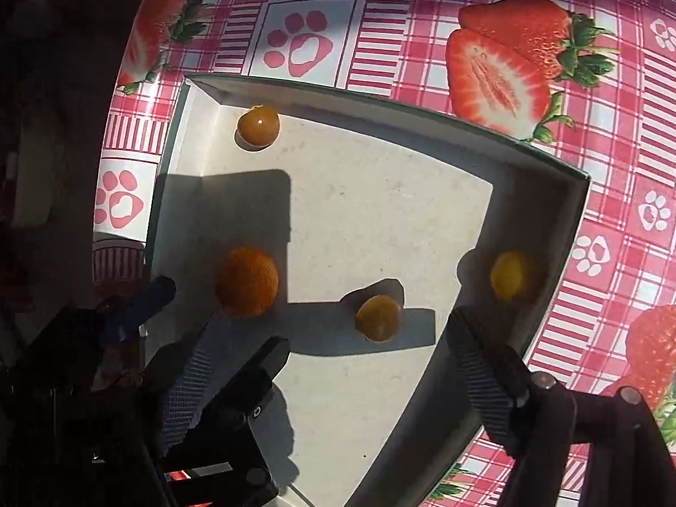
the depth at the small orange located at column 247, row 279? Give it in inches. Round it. 6in
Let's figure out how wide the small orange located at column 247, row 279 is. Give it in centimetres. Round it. 3cm
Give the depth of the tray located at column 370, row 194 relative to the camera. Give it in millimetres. 166mm
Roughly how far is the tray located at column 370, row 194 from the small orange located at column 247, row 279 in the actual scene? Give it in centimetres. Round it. 7cm
